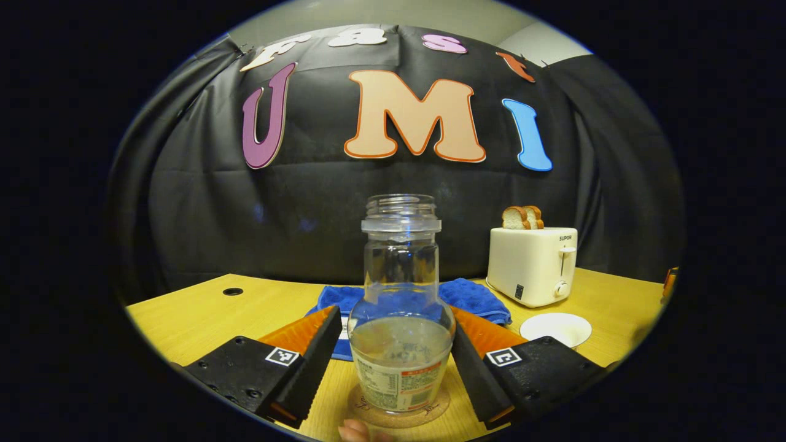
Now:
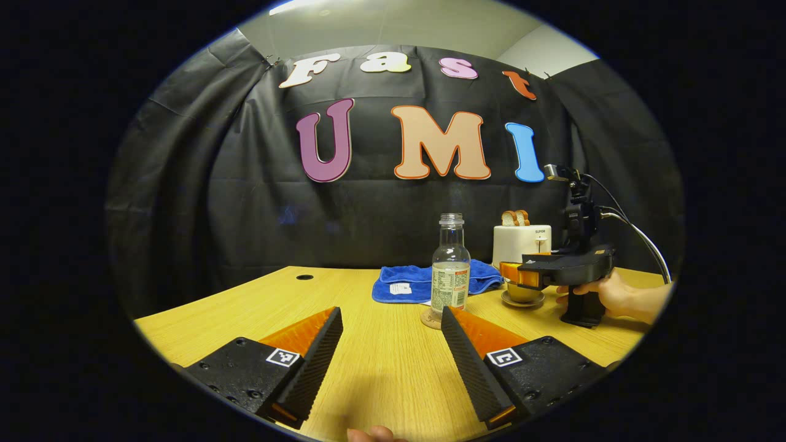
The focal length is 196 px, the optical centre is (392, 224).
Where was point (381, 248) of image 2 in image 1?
[332, 256]
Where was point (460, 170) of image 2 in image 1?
[442, 148]
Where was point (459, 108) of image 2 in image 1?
[443, 77]
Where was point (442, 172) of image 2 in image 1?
[416, 149]
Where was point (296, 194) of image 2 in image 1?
[234, 186]
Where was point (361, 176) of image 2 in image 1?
[303, 158]
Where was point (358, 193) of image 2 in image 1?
[298, 180]
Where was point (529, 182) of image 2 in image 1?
[534, 170]
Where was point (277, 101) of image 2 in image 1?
[234, 85]
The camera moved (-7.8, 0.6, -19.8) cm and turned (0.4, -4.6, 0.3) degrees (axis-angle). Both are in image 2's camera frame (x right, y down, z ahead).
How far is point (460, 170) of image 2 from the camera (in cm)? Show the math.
Same point in image 1: (442, 148)
Lens distortion: too large to triangulate
Depth ≈ 61.6 cm
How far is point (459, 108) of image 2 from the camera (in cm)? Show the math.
Same point in image 1: (443, 77)
Lens distortion: too large to triangulate
Depth ≈ 61.3 cm
